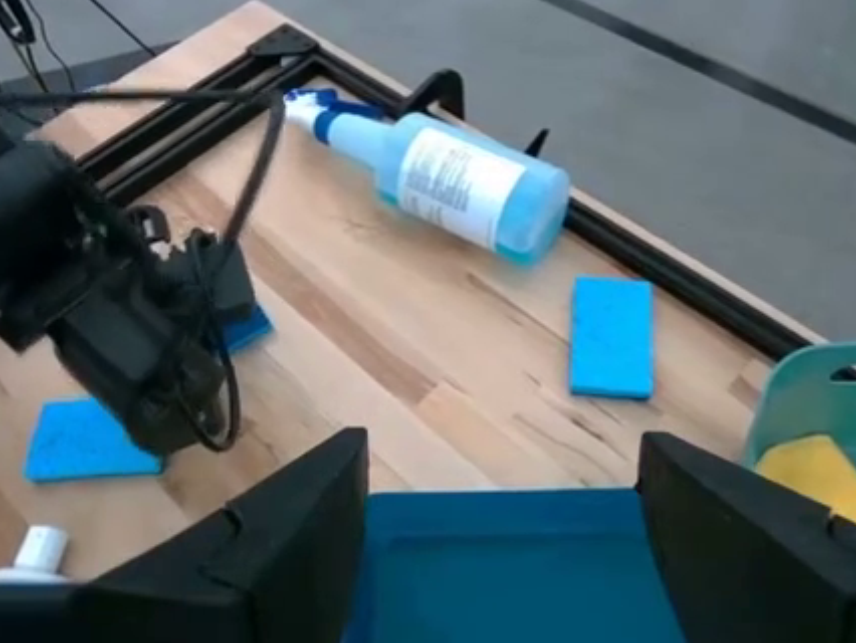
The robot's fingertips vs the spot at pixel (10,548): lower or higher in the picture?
higher
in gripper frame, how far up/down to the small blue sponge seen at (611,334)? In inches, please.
5 in down
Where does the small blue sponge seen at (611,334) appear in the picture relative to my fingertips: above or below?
above
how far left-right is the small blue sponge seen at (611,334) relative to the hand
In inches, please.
5 in right
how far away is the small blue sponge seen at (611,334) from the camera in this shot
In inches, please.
21 in
